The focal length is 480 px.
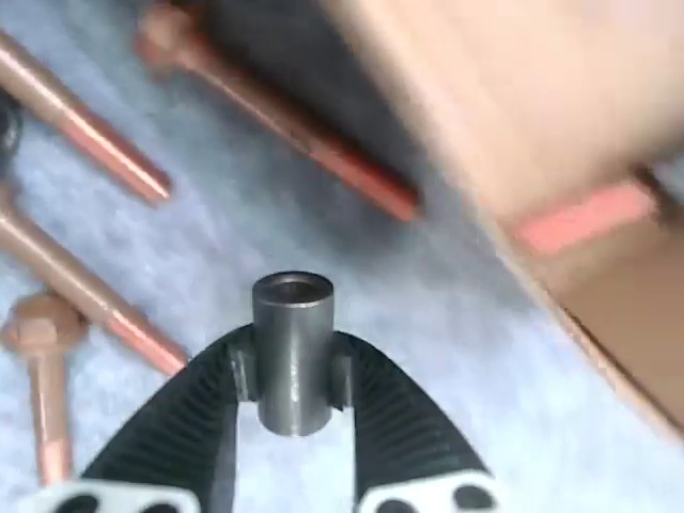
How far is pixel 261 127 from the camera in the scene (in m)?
0.124

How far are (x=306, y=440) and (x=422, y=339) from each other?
5.3 centimetres

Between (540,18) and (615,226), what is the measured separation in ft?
0.196

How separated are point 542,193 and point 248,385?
0.305 ft

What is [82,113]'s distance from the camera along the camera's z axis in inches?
4.57

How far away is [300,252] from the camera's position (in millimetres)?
137

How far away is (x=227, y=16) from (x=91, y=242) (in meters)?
0.069

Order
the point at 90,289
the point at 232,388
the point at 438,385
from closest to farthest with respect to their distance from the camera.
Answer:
the point at 232,388, the point at 90,289, the point at 438,385

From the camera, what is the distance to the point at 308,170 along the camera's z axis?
5.05 inches

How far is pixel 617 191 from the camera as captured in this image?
0.132 meters

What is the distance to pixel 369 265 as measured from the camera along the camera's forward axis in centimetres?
13.9

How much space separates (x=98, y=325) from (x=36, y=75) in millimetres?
64

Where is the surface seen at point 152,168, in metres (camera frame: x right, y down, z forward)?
(-0.046, -0.020, 0.124)

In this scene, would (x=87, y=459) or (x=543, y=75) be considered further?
(x=87, y=459)

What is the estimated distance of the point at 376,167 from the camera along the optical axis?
0.126 m

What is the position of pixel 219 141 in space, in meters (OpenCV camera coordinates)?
(-0.030, -0.027, 0.125)

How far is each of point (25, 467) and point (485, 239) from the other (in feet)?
0.529

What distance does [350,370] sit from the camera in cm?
11.1

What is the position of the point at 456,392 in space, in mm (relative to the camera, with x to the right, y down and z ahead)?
(39, 47, 158)

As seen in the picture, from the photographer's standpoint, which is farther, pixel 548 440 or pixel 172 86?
pixel 548 440

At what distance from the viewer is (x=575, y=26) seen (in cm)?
11.9

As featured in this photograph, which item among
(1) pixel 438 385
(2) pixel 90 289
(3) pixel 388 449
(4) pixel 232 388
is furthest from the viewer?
(1) pixel 438 385
